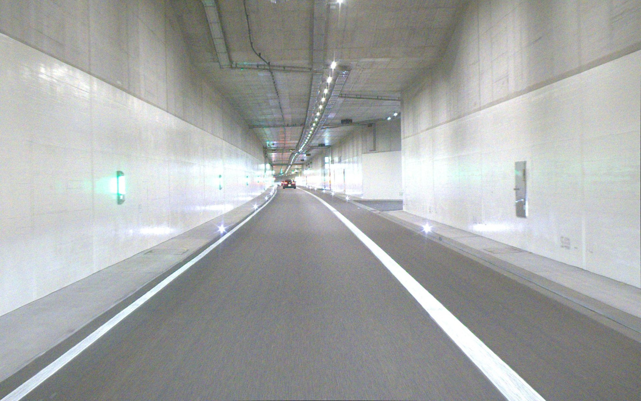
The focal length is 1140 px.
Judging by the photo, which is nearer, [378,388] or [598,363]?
[378,388]

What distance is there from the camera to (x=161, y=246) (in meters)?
23.7

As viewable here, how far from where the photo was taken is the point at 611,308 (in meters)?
12.7

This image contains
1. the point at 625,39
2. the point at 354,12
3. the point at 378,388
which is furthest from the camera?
the point at 354,12

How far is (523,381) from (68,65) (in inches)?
357

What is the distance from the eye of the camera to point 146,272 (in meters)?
17.5

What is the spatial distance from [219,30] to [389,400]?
2442 centimetres

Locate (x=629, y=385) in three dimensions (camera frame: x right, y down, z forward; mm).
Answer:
(2235, 1344, 8206)

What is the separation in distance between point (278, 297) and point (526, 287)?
3387mm

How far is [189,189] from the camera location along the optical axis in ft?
97.3

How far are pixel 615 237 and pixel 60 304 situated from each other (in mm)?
7908

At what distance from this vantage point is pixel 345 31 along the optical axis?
1249 inches

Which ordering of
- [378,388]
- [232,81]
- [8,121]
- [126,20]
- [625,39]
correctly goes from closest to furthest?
[378,388] < [8,121] < [625,39] < [126,20] < [232,81]

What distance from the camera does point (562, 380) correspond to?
848 centimetres

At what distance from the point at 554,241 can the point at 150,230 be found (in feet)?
25.4

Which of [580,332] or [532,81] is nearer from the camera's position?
[580,332]

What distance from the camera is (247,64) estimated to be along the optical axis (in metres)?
35.0

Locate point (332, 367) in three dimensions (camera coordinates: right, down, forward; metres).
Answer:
(0.11, 1.34, 9.07)

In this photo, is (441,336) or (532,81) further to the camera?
(532,81)

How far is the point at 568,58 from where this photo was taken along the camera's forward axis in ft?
62.6

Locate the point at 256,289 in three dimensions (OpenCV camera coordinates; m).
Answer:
(-0.82, 1.24, 15.27)

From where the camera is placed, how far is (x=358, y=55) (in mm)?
34271

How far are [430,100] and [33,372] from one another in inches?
1306
